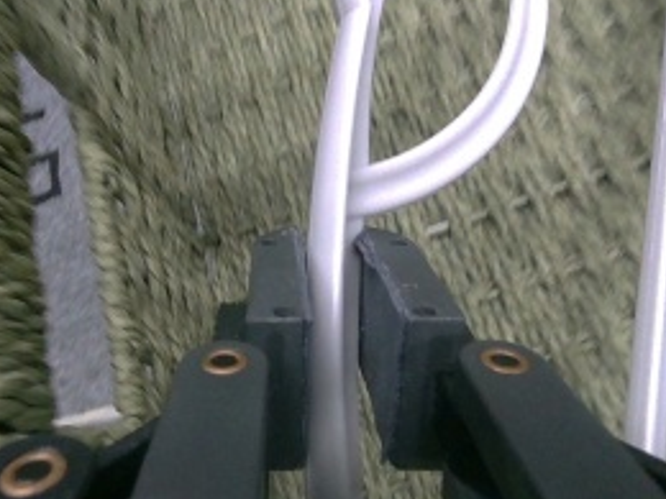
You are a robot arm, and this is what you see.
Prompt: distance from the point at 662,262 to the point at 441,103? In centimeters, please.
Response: About 8.1 cm.

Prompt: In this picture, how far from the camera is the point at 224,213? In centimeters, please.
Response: 18.9 cm or so.

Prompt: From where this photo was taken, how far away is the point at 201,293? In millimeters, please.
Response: Depth: 183 mm.

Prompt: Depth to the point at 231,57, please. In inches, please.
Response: The point at 231,57 sits about 8.0 in away.

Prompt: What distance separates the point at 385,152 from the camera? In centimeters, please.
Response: 18.9 cm.

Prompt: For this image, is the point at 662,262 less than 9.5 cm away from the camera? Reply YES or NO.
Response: NO

